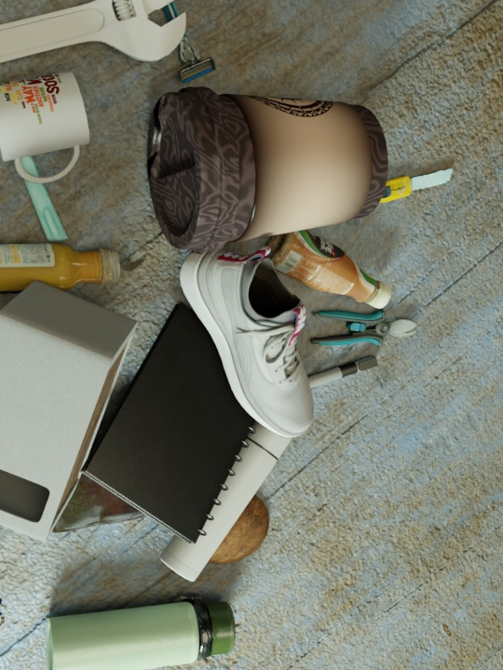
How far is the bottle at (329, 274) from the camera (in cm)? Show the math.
Edges: (269, 240), (390, 301)
True span across the view ≈ 16.5 cm
Span in pixels = √((390 - 269)² + (301 - 240)²) = 136 px
Focal length ≈ 850 px
Depth = focal length · true span / span in pixels = 850 · 16.5 / 136 = 103.1 cm
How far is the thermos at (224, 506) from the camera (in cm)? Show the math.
Edges: (275, 434), (174, 572)
True span across the view ≈ 21.2 cm
Span in pixels = √((275 - 174)² + (572 - 434)²) = 171 px
Depth = focal length · true span / span in pixels = 850 · 21.2 / 171 = 105.4 cm
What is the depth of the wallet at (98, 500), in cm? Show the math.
Edges: (59, 517), (143, 516)
True span across the view ≈ 9.9 cm
Span in pixels = √((143 - 59)² + (517 - 516)²) = 84 px
Depth = focal length · true span / span in pixels = 850 · 9.9 / 84 = 100.2 cm
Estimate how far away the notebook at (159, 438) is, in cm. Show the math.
Edges: (197, 316), (101, 485)
True span across the view ≈ 22.7 cm
Span in pixels = √((197 - 101)² + (485 - 316)²) = 194 px
Depth = focal length · true span / span in pixels = 850 · 22.7 / 194 = 99.5 cm
